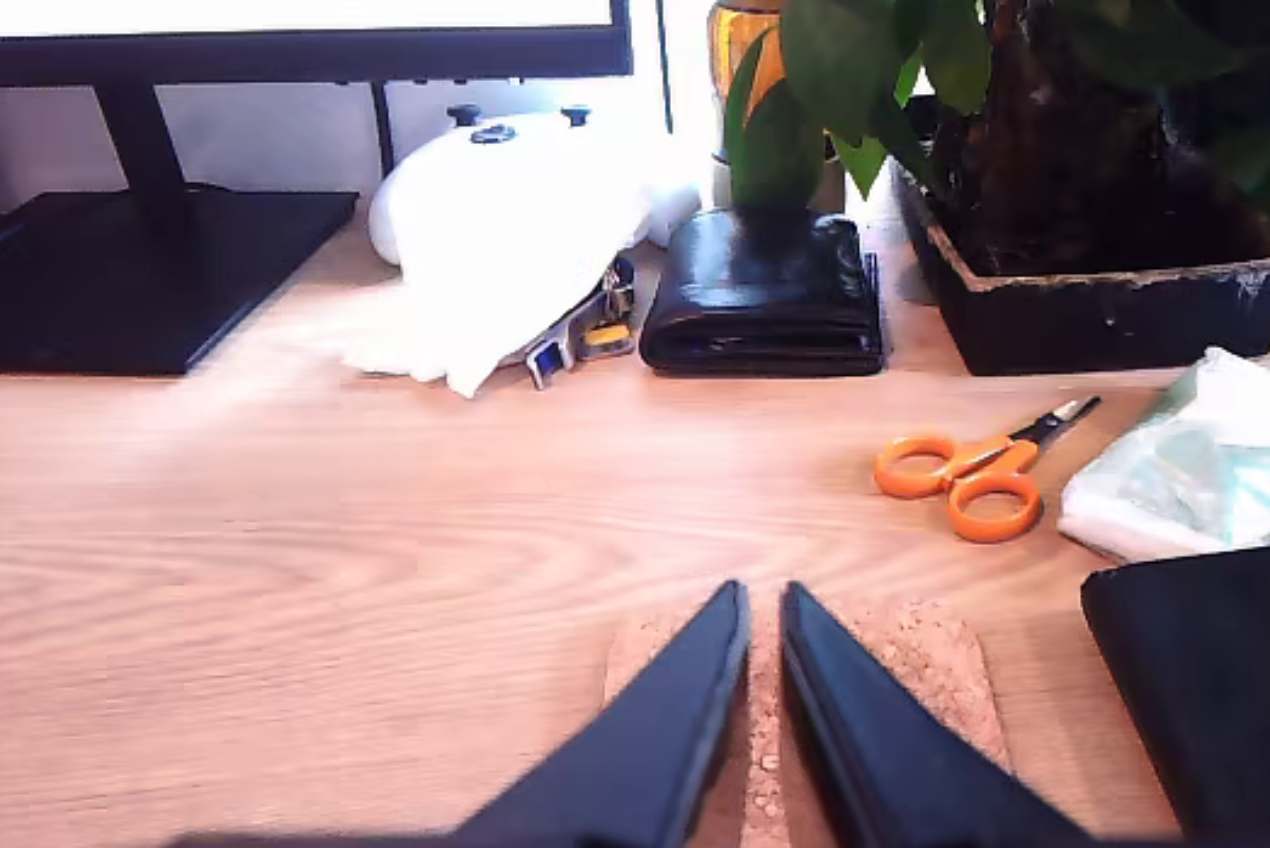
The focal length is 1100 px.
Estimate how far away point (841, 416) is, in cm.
39.8
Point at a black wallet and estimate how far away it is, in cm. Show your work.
Position in the image: (768, 292)
Edges: (660, 290), (878, 296)
Size in the image = sqrt((878 - 660)^2 + (296 - 290)^2) = 218 px
Actual size ≈ 8.7 cm
Depth = focal length * actual size / size in the image = 1100 * 8.7 / 218 = 43.9 cm
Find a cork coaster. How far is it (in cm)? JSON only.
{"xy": [919, 642], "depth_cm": 29.2}
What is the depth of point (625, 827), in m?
0.078
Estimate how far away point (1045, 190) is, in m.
0.467
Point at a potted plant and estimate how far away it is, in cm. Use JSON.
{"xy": [1081, 241], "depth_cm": 46.5}
